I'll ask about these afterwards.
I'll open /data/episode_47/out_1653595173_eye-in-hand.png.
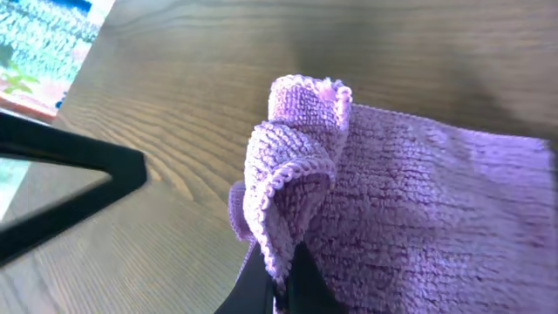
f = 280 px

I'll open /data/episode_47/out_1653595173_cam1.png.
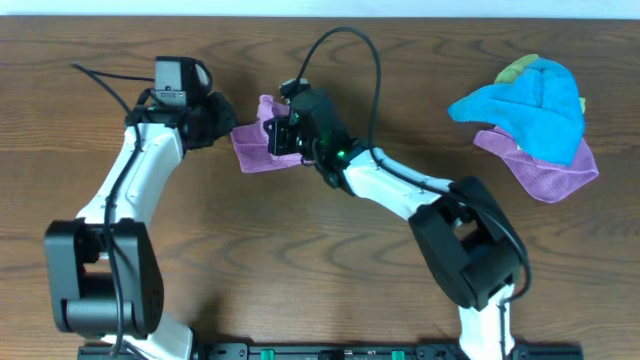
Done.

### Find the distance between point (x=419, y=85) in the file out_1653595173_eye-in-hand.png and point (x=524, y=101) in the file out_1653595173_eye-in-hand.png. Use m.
0.053

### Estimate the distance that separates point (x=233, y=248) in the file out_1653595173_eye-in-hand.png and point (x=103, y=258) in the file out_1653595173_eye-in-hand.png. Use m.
0.187

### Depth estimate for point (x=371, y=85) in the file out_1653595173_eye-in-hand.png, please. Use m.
0.198

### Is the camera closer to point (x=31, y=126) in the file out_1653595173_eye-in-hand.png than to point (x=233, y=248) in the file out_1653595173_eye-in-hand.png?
yes

